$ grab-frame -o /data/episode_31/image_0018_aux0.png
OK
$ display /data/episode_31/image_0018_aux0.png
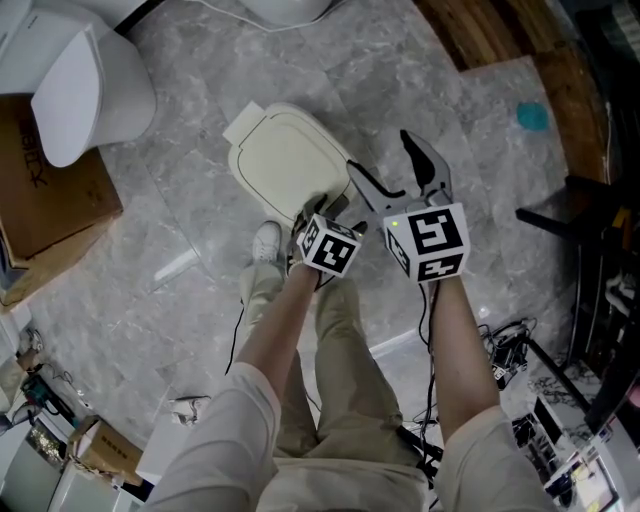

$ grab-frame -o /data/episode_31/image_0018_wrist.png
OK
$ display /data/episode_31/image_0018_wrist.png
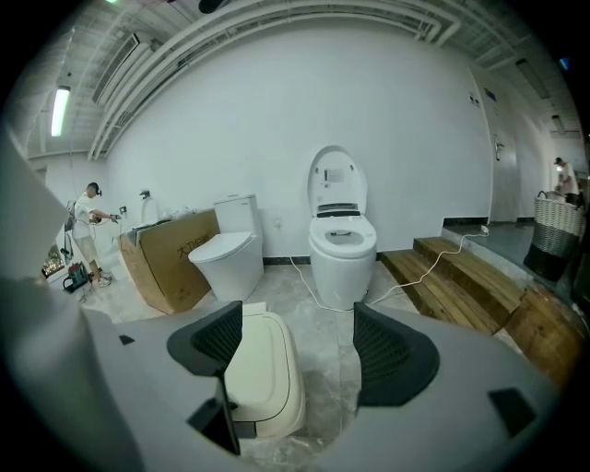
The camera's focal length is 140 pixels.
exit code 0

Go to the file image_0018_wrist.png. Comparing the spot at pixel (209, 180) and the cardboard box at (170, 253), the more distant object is the spot at pixel (209, 180).
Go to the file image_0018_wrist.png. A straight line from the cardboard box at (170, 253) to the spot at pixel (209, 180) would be 81cm long.
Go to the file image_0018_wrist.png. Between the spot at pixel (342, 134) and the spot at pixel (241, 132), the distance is 85cm.
